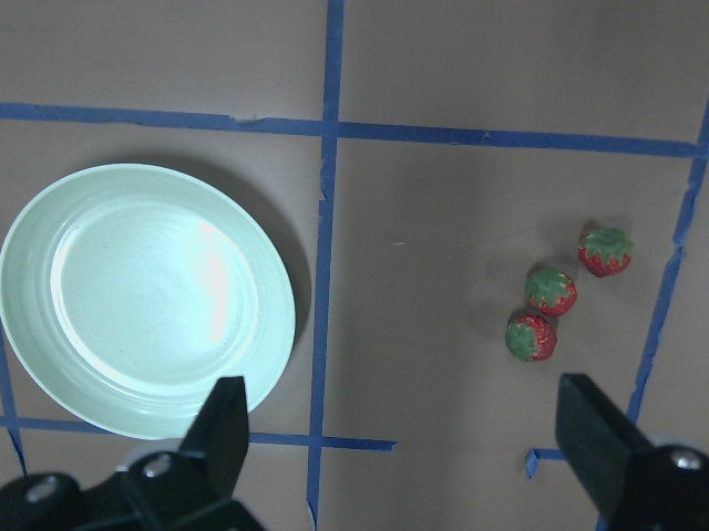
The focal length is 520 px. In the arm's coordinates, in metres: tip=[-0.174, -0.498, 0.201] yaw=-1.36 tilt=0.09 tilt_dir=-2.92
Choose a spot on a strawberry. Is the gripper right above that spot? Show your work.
Strawberry: at (604, 248)
Going straight down, the gripper lands at: (386, 235)
Offset right in the picture ≈ 0.135 m
Offset up in the picture ≈ -0.004 m
Picture right, in the arm's axes = (cos(yaw), sin(yaw)) = (cos(-1.36), sin(-1.36)) = (0.209, -0.978)
Picture up, in the arm's axes = (-sin(yaw), cos(yaw)) = (0.978, 0.209)
Move = offset right · picture right + offset up · picture up = 0.135 · (0.209, -0.978) + (-0.004) · (0.978, 0.209) = (0.024, -0.133) m
Target = tip + move = (-0.174, -0.498) + (0.024, -0.133) = (-0.150, -0.631) m
Distance to move = √(0.024² + (-0.133)²) = 0.135 m
Lined up (within 0.02 m)? 0.135 ≥ 0.02, so no
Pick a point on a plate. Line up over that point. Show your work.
Plate: at (146, 290)
Going straight down, the gripper lands at: (386, 235)
Offset right in the picture ≈ -0.166 m
Offset up in the picture ≈ -0.034 m
Picture right, in the arm's axes = (cos(yaw), sin(yaw)) = (cos(-1.36), sin(-1.36)) = (0.209, -0.978)
Picture up, in the arm's axes = (-sin(yaw), cos(yaw)) = (0.978, 0.209)
Move = offset right · picture right + offset up · picture up = -0.166 · (0.209, -0.978) + (-0.034) · (0.978, 0.209) = (-0.068, 0.155) m
Target = tip + move = (-0.174, -0.498) + (-0.068, 0.155) = (-0.242, -0.343) m
Distance to move = √((-0.068)² + 0.155²) = 0.169 m
Already lined up (within 0.02 m)? 0.169 ≥ 0.02, so no
